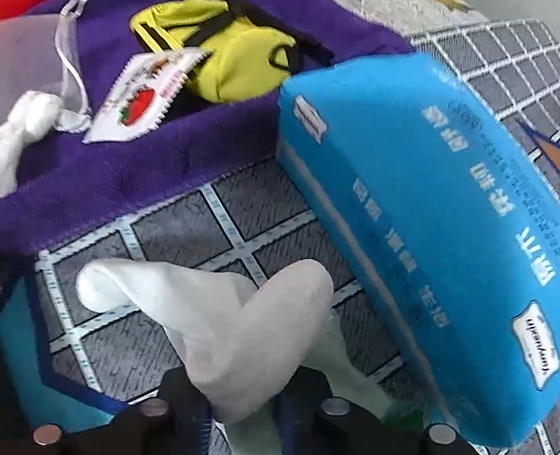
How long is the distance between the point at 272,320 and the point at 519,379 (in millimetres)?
81

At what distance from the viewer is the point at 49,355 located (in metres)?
0.121

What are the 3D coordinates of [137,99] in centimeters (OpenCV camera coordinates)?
(-6.7, -6.4, 15.3)

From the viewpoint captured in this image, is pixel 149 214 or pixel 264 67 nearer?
pixel 149 214

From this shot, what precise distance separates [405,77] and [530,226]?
0.076 metres

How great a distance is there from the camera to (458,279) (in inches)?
3.85

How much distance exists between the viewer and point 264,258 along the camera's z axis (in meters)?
0.153

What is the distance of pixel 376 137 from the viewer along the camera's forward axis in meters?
0.117

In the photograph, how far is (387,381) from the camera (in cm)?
13.4

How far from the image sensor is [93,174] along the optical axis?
0.406ft

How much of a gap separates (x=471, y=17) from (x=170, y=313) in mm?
418

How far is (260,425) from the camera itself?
96mm

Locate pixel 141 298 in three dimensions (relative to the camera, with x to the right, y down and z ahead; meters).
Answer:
(-0.044, 0.022, 0.103)

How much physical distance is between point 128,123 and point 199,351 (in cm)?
11.1

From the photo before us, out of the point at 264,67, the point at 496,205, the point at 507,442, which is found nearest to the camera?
the point at 507,442

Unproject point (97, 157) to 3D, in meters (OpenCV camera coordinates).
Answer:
(-0.071, -0.029, 0.124)

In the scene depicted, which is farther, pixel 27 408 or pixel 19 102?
pixel 19 102

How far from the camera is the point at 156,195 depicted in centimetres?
15.2

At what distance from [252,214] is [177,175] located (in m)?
0.039

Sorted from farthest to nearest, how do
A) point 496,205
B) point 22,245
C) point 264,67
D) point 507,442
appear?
point 264,67
point 22,245
point 496,205
point 507,442

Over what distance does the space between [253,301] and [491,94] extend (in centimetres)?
25.1

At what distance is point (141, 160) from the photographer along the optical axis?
0.433ft
